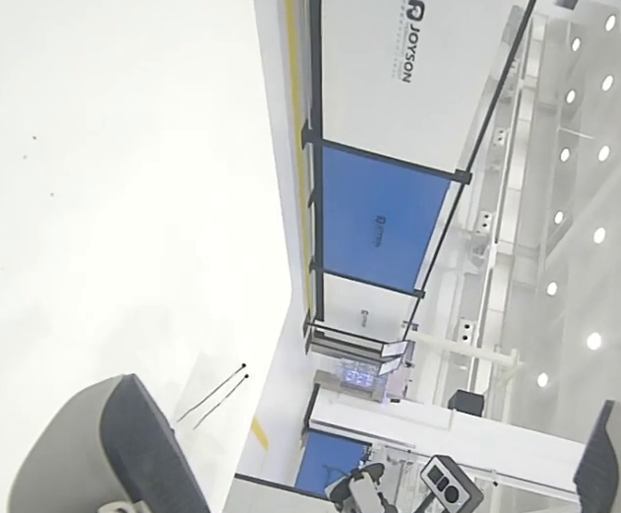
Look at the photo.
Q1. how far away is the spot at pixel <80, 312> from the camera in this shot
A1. 12.6 inches

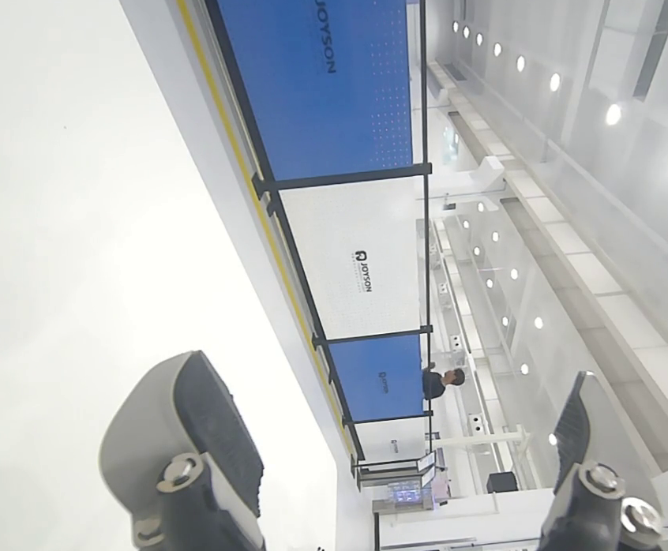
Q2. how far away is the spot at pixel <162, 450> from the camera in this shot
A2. 3.3 inches

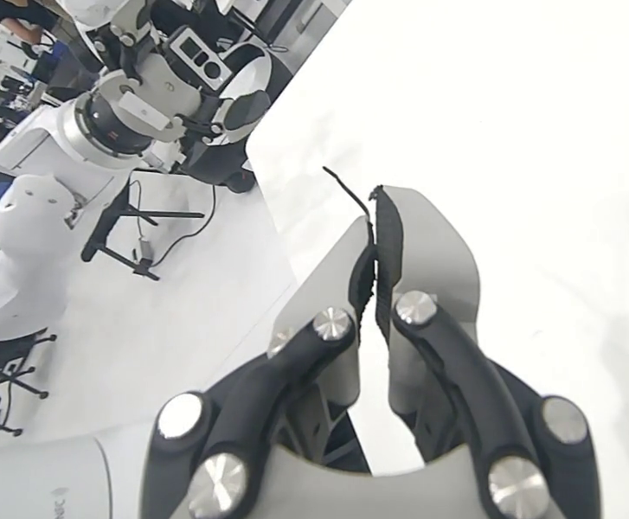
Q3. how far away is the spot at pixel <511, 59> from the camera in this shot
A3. 12.9 inches

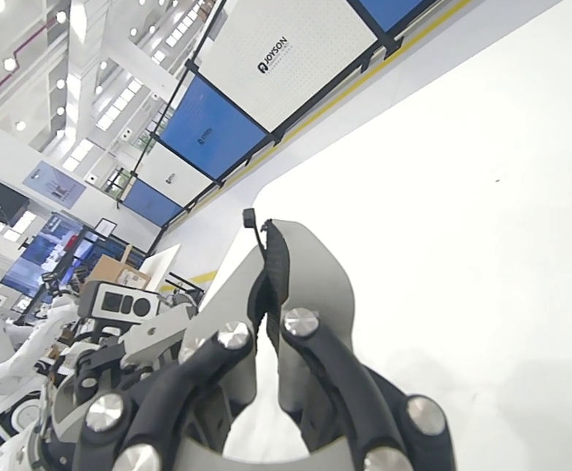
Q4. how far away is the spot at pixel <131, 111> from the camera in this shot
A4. 231.7 inches

